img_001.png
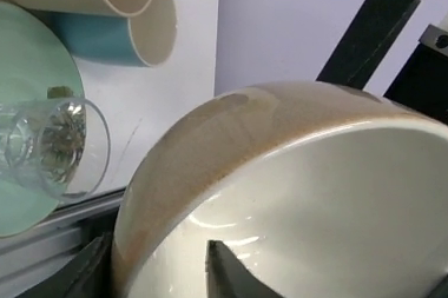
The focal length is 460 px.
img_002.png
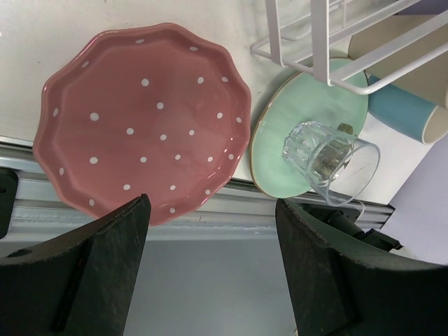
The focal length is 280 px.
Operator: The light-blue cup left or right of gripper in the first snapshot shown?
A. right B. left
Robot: B. left
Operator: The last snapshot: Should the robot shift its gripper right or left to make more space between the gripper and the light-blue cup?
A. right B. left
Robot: B. left
